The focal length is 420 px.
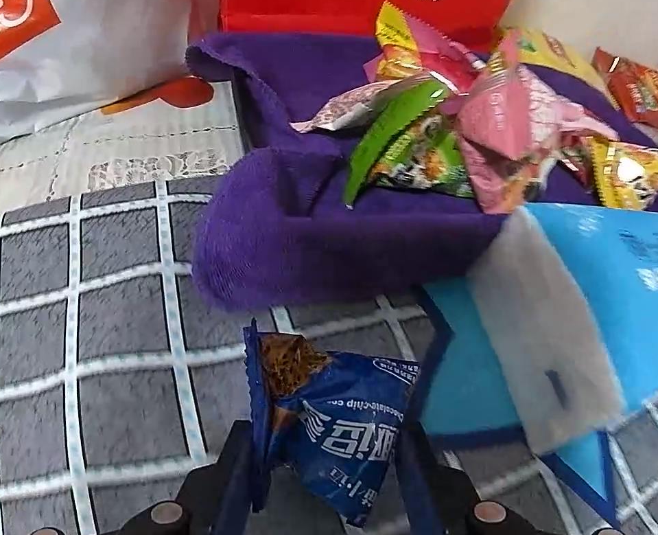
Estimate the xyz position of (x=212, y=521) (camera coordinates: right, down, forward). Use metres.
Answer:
(-0.022, 0.047, 0.067)

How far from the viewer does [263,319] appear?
0.528ft

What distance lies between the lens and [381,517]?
0.394ft

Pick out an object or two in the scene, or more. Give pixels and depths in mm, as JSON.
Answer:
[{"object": "purple cloth", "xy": [307, 220], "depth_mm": 145}, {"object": "blue cookie packet", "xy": [334, 433], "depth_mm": 103}, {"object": "grey checked blanket", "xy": [12, 371], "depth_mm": 126}]

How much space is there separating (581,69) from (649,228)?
0.34 meters

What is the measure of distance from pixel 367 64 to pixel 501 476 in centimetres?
27.9

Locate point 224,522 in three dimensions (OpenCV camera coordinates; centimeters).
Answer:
(-2.1, 4.9, 7.0)

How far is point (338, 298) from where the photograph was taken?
0.542 ft

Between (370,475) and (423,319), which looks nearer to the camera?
(370,475)

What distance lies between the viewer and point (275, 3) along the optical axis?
0.26 meters

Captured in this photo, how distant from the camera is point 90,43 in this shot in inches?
8.08

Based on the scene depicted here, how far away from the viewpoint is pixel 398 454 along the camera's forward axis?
0.334ft

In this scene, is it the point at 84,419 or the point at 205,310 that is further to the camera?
the point at 205,310

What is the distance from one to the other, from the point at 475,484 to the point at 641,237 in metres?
0.12

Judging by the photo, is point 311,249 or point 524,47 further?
point 524,47

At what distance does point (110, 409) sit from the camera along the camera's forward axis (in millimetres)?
126

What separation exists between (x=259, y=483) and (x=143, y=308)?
0.08 metres

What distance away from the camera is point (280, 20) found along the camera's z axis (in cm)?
27.0
